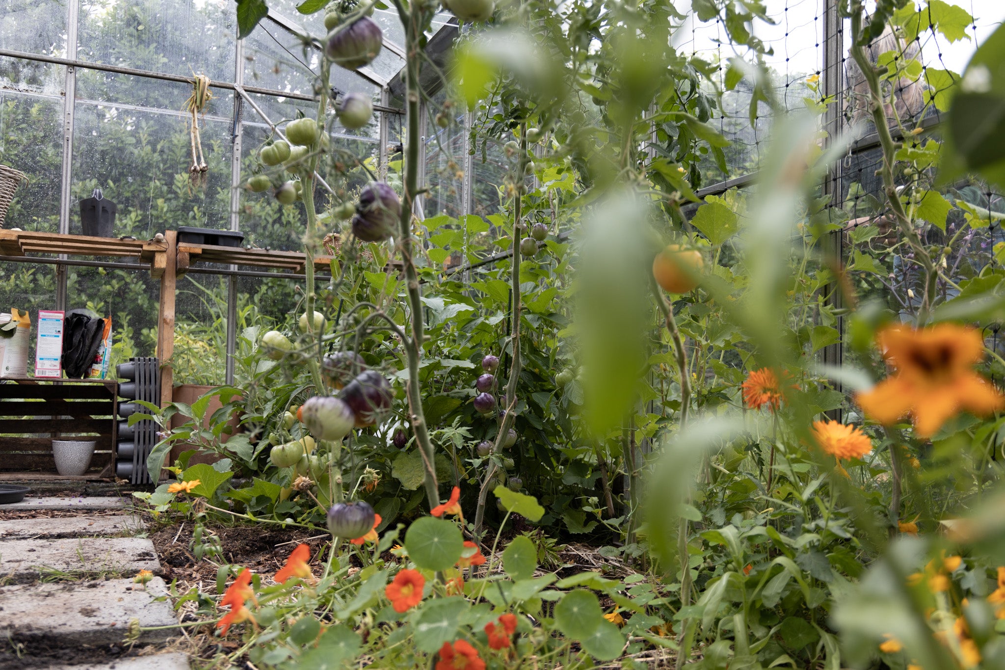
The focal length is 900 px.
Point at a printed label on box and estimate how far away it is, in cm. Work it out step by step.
Position in the image: (49, 343)
Endpoints: (47, 376), (50, 310)
Span in the image = √((50 − 47)² + (376 − 310)²) = 66 px
Physical span ≈ 26.9 cm
Distance from the camera = focal length × physical span ÷ span in the image = 900 × 26.9 ÷ 66 = 366.8 cm
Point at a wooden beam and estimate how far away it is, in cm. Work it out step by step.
Position in the image: (167, 316)
Endpoints: (163, 405), (171, 230)
Span in the image = √((171 − 163)² + (405 − 230)²) = 175 px
Physical span ≈ 68.5 cm
Distance from the camera = focal length × physical span ÷ span in the image = 900 × 68.5 ÷ 175 = 352.3 cm
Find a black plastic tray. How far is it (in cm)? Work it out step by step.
Position in the image: (209, 236)
Endpoints: (178, 234), (243, 239)
Span in the image = √((243 − 178)² + (239 − 234)²) = 65 px
Physical span ≈ 27.4 cm
Distance from the camera = focal length × physical span ÷ span in the image = 900 × 27.4 ÷ 65 = 379.4 cm
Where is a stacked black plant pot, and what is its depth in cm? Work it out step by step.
Position in the image: (142, 429)
Endpoints: (132, 482), (141, 358)
Span in the image = √((141 − 132)² + (482 − 358)²) = 124 px
Physical span ≈ 46.8 cm
Distance from the camera = focal length × physical span ÷ span in the image = 900 × 46.8 ÷ 124 = 339.7 cm
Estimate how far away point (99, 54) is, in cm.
471.8
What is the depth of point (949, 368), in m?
1.103
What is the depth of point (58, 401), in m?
3.824
